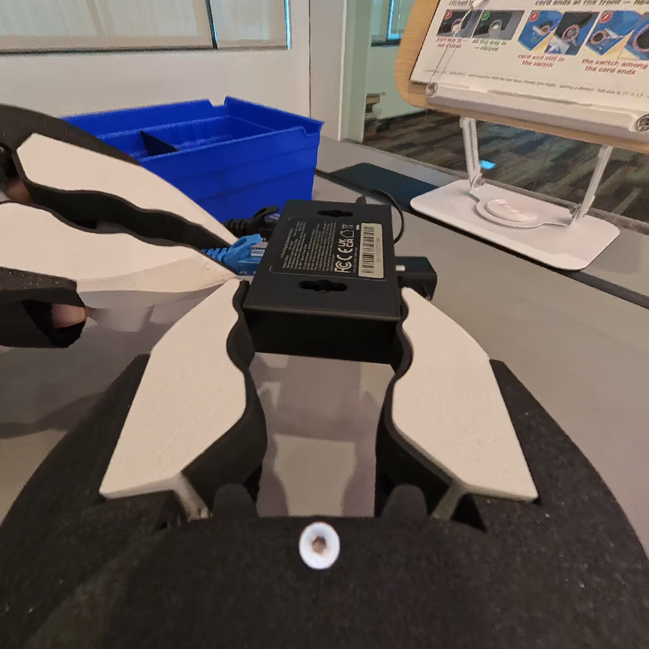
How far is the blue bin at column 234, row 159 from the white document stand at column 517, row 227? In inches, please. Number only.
13.6
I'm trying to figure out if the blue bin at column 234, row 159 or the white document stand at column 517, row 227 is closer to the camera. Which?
blue bin
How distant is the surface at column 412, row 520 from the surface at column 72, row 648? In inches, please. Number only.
1.8
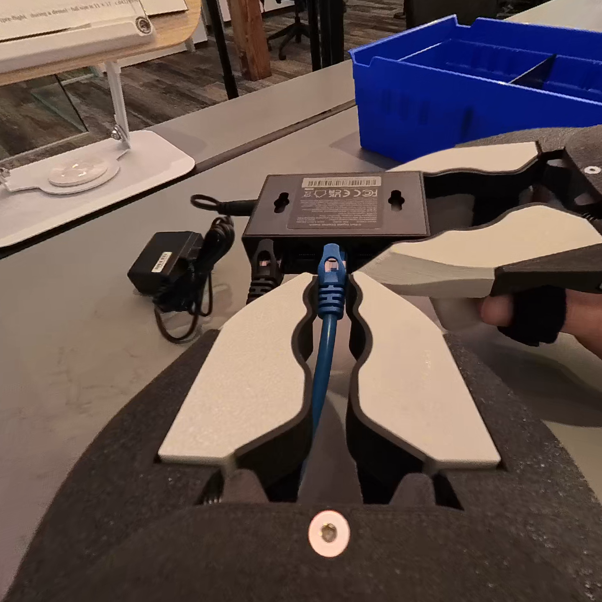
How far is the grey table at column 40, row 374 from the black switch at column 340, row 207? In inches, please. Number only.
9.1
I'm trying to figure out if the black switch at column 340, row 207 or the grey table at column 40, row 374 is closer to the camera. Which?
black switch
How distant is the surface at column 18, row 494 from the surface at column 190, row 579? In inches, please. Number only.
8.3
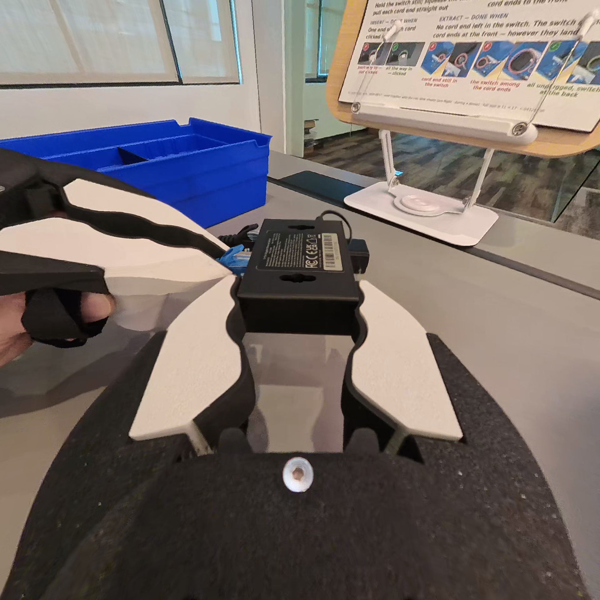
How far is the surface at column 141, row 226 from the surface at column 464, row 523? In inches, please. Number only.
6.6
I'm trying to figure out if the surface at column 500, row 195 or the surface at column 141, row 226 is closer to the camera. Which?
surface at column 141, row 226
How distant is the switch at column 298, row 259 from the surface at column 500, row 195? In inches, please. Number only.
129.5
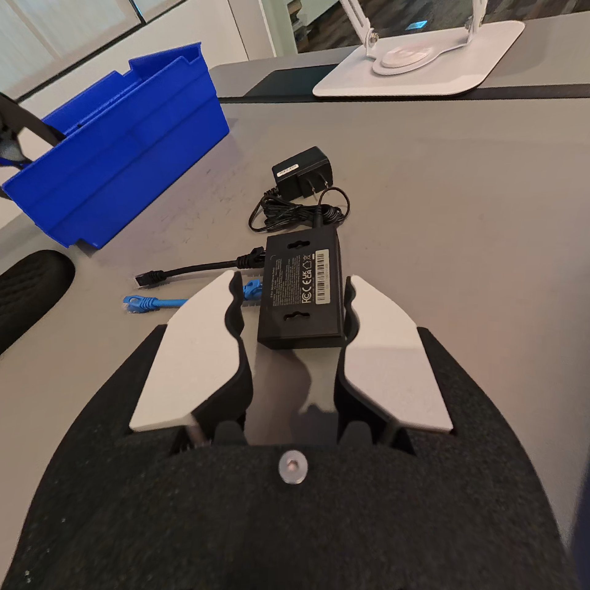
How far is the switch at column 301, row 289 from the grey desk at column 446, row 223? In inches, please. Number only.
4.9
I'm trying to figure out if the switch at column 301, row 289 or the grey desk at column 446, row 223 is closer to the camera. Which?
switch
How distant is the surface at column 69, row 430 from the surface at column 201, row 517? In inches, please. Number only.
1.6
